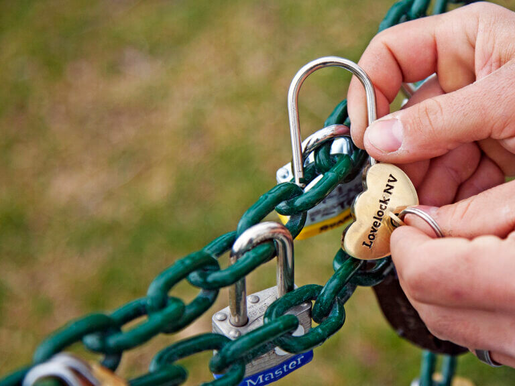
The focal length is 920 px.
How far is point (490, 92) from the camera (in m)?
0.42
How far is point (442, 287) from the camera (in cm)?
36.8
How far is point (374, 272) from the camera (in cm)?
42.2
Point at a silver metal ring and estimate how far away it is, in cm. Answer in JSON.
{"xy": [424, 218], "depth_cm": 39.8}
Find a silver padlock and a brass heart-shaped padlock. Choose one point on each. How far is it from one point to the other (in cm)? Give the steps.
Silver padlock: at (259, 304), depth ≈ 39.2 cm
Brass heart-shaped padlock: at (377, 211), depth ≈ 41.3 cm
Offset across the image ≈ 6.4 cm
Depth offset = 41.3 - 39.2 = 2.1 cm
Total distance = √(offset across the image² + depth offset²) = √(6.4² + 2.1²) = 6.7 cm
